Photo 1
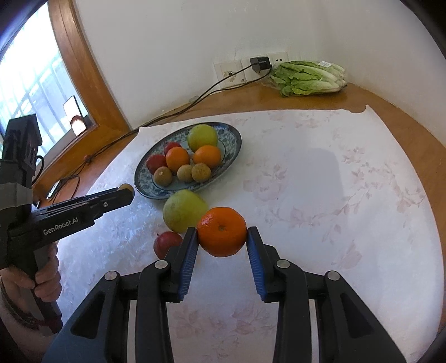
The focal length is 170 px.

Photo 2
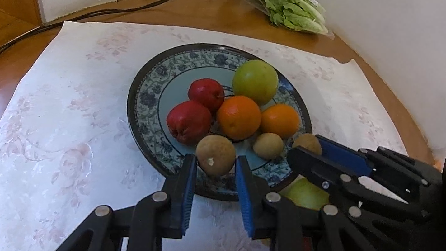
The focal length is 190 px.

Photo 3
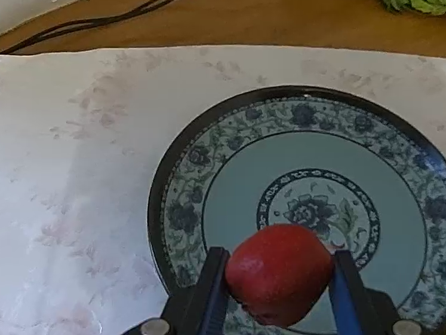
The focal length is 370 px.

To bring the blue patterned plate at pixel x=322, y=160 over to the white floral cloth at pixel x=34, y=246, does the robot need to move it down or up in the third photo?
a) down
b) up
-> a
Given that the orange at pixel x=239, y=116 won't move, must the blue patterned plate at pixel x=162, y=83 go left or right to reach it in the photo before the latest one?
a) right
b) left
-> a
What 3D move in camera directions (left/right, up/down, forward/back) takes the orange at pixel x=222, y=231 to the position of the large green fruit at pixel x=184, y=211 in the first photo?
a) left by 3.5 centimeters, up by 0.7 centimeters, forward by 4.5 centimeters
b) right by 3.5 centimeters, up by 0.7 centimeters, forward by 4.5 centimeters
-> a
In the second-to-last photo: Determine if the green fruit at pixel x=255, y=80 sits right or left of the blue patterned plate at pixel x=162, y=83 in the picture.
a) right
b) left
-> a
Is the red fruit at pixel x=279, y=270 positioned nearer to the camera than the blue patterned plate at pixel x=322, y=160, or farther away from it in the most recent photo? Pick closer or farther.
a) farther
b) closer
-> b
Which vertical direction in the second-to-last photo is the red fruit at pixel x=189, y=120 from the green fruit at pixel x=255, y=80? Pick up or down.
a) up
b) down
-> b
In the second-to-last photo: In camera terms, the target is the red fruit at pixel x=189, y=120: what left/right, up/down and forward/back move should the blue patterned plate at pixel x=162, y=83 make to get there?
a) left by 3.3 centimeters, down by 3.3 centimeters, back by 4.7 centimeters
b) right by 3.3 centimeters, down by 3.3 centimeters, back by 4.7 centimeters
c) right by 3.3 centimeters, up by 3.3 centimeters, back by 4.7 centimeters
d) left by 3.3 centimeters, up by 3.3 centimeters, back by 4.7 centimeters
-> b
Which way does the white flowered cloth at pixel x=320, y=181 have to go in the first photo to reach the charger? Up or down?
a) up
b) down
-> a
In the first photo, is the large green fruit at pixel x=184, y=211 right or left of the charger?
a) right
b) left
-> b
